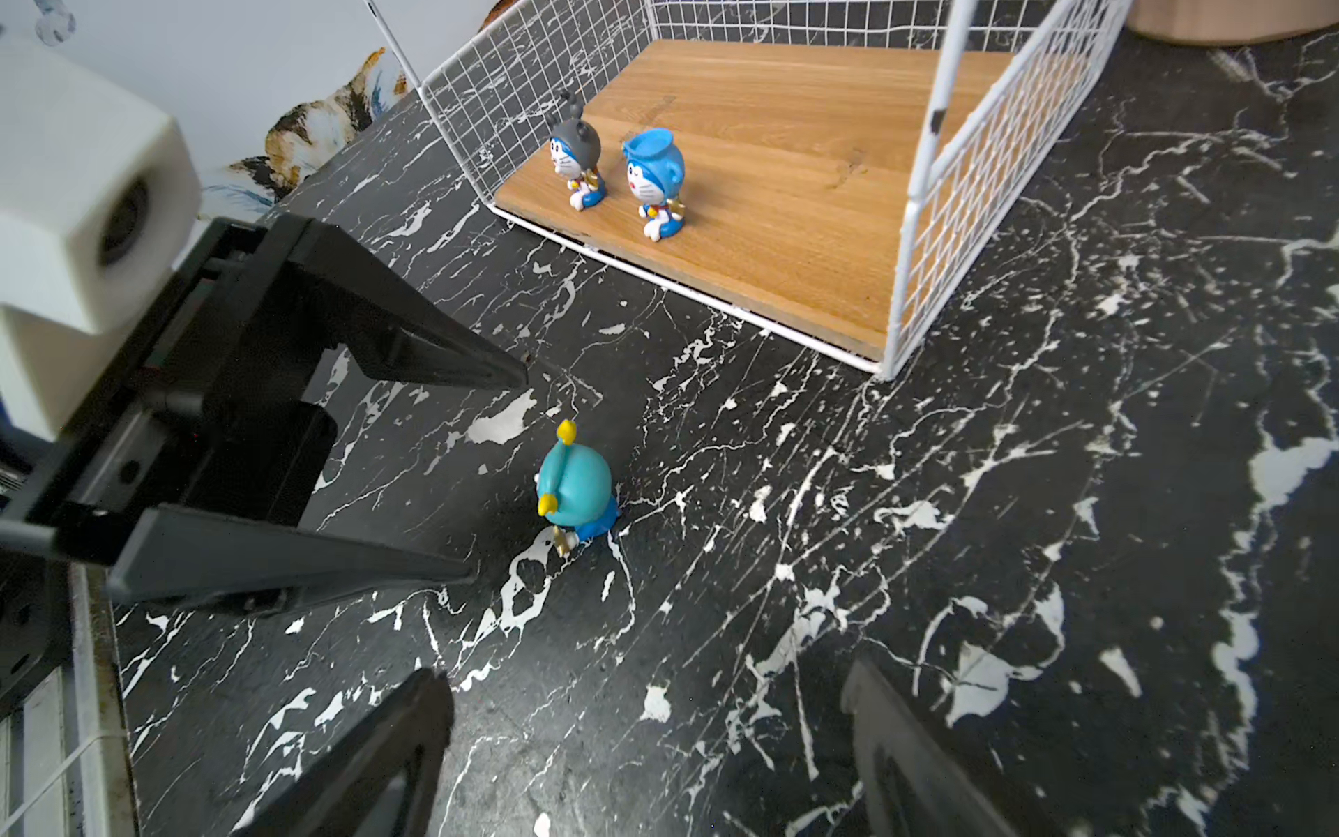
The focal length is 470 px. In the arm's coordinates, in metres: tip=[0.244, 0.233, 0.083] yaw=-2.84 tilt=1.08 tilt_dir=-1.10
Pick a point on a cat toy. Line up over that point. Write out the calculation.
Cat toy: pixel (574, 144)
Going straight down, the gripper lands at: (718, 717)
Gap right in the picture ≈ -0.051 m
Gap up in the picture ≈ 0.254 m
Picture right, in the arm's axes = (cos(yaw), sin(yaw)) = (cos(-2.84), sin(-2.84)) = (-0.955, -0.297)
Picture up, in the arm's axes = (-sin(yaw), cos(yaw)) = (0.297, -0.955)
Move = gap right × picture right + gap up × picture up = -0.051 × (-0.955, -0.297) + 0.254 × (0.297, -0.955) = (0.124, -0.227) m
New position = tip + move = (0.244, 0.233) + (0.124, -0.227) = (0.368, 0.006) m
Length of the move = √(0.124² + (-0.227)²) = 0.259 m
Lined up before the move (within 0.02 m)? 0.259 ≥ 0.02, so no
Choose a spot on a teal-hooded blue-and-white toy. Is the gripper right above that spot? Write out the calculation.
Teal-hooded blue-and-white toy: pixel (579, 503)
Going straight down, the gripper lands at: (718, 717)
Gap right in the picture ≈ -0.037 m
Gap up in the picture ≈ 0.057 m
Picture right, in the arm's axes = (cos(yaw), sin(yaw)) = (cos(-2.84), sin(-2.84)) = (-0.955, -0.297)
Picture up, in the arm's axes = (-sin(yaw), cos(yaw)) = (0.297, -0.955)
Move = gap right × picture right + gap up × picture up = -0.037 × (-0.955, -0.297) + 0.057 × (0.297, -0.955) = (0.052, -0.043) m
New position = tip + move = (0.244, 0.233) + (0.052, -0.043) = (0.296, 0.190) m
Length of the move = √(0.052² + (-0.043)²) = 0.067 m
Lined up (within 0.02 m)? 0.067 ≥ 0.02, so no
